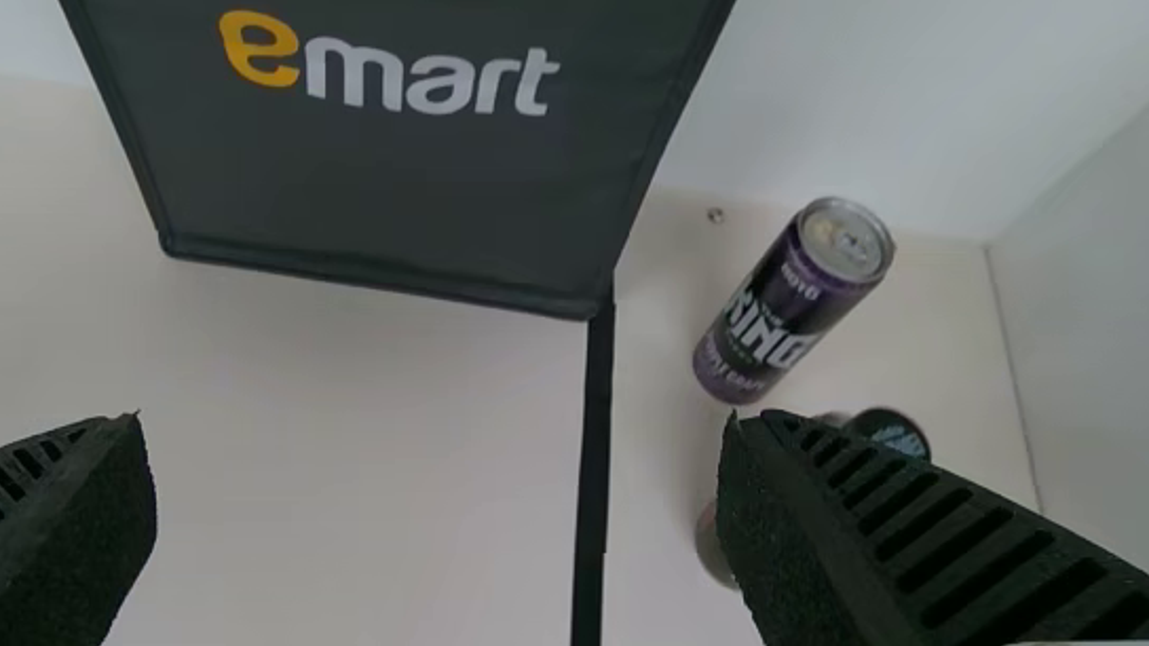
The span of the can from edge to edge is 53 mm.
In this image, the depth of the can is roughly 455 mm.
